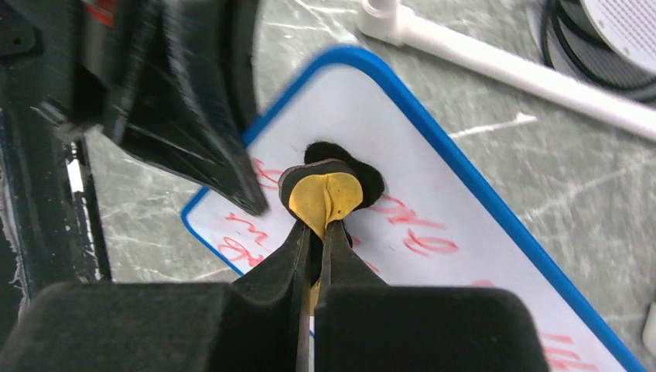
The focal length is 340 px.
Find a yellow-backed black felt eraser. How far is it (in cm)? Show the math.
Location: (319, 186)
Endpoints: (292, 215), (347, 165)
Size in pixels = √((347 - 292)² + (215 - 165)²) = 74 px
True size ≈ 3.0 cm
Depth = focal length × true size / size in pixels = 340 × 3.0 / 74 = 13.8 cm
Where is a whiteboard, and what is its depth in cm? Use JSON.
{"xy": [440, 235], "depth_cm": 14.8}
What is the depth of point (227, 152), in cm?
15.6
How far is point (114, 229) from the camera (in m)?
0.31
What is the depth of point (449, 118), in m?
0.33
